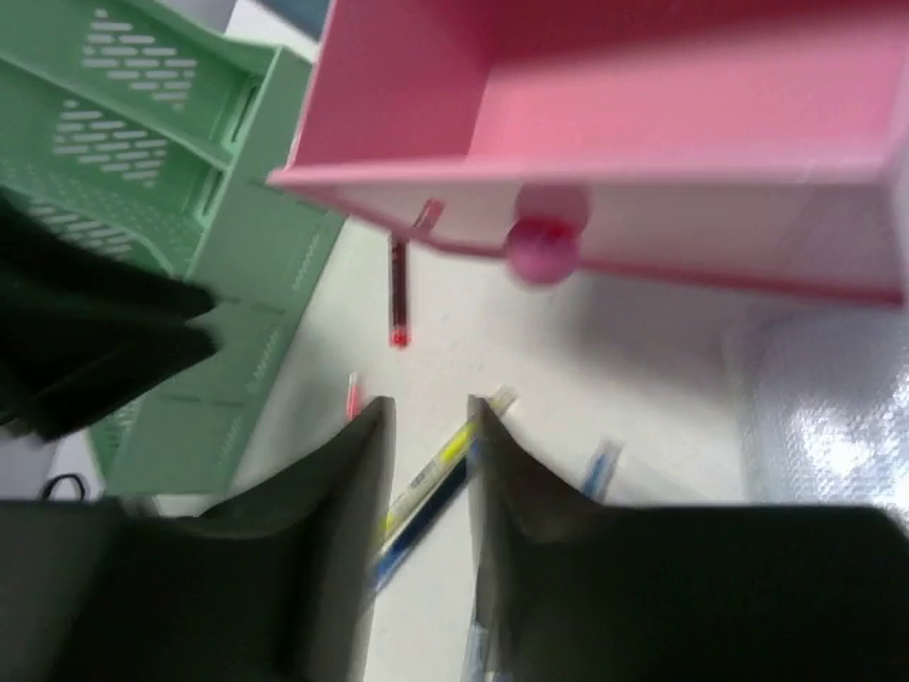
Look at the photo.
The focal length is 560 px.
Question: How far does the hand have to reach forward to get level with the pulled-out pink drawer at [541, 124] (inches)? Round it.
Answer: 4 in

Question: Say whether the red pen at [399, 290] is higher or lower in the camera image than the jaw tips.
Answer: higher

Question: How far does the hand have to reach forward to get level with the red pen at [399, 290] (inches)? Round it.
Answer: 7 in

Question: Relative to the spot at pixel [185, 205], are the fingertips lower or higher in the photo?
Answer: lower

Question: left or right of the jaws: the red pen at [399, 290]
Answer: left

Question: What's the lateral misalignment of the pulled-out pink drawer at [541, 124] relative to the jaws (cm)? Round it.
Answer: 4 cm right

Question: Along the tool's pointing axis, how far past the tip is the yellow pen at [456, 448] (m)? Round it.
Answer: 0.06 m

